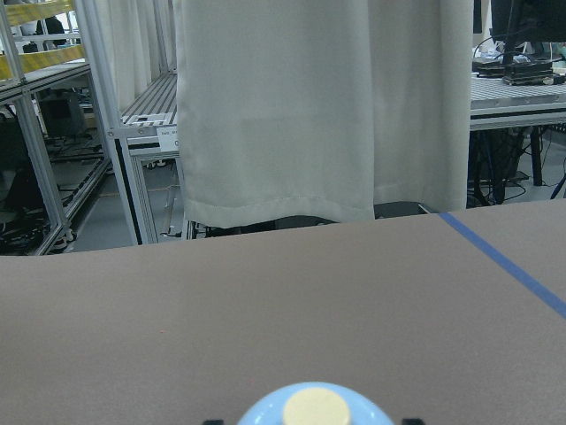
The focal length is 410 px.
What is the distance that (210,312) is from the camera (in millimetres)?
238

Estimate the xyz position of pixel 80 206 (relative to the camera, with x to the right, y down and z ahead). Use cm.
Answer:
(-117.9, -4.3, 238.2)

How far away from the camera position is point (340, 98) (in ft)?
2.725

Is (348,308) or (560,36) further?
(560,36)

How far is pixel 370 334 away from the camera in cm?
21.6

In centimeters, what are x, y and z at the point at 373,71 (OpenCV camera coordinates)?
(19.1, -30.1, 86.5)

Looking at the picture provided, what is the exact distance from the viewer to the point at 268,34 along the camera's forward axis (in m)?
0.813

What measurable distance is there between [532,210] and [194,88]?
2.154 ft

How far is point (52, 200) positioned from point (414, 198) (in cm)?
181.4

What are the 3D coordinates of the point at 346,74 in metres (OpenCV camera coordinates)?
(0.123, -0.272, 0.803)

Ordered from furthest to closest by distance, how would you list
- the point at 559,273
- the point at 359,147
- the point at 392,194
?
the point at 392,194, the point at 359,147, the point at 559,273

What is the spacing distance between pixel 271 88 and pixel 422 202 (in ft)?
1.502

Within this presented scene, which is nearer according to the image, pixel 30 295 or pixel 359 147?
pixel 30 295

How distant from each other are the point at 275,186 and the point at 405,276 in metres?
0.695

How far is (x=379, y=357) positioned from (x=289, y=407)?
0.242 ft

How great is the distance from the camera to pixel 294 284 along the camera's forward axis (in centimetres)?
26.0

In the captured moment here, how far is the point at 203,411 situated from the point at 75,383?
67 mm

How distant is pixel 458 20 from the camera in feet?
2.508

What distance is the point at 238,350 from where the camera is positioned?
0.688 feet

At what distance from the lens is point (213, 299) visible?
0.249m

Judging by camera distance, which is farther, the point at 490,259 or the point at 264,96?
the point at 264,96

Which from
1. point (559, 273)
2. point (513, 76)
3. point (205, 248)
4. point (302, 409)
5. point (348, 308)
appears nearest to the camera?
point (302, 409)

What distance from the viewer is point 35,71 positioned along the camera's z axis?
2.111m
